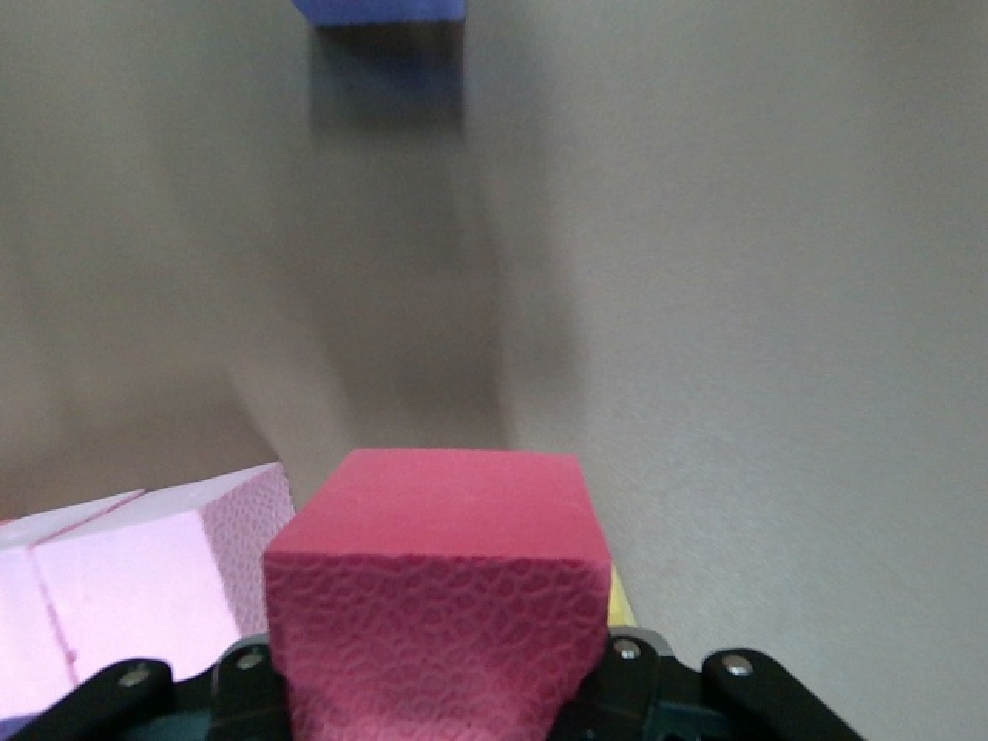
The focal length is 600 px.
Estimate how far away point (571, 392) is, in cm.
23.5
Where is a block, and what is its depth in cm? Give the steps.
Pixel: (437, 585)
Edge pixels: (267, 595), (607, 595)
Apparent span = 607 - 267 = 340 px
Actual span ≈ 5.8 cm
Distance from the camera = focal length · actual span / apparent span = 600 · 5.8 / 340 = 10.2 cm
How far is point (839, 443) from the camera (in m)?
0.228
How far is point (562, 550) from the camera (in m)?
0.104
